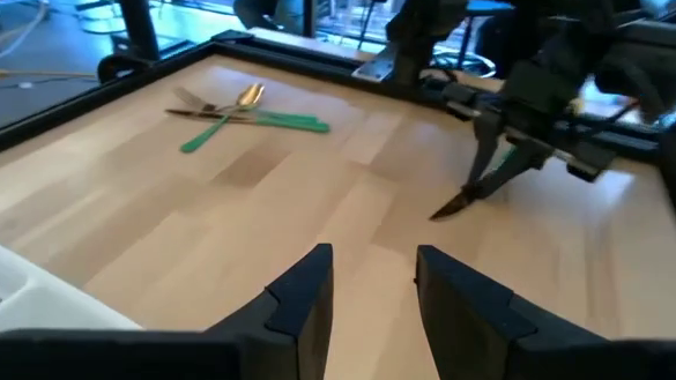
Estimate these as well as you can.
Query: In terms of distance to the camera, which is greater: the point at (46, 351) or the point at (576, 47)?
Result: The point at (576, 47).
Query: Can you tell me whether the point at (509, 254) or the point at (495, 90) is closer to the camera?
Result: The point at (509, 254).
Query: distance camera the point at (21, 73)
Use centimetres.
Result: 277.1 centimeters.
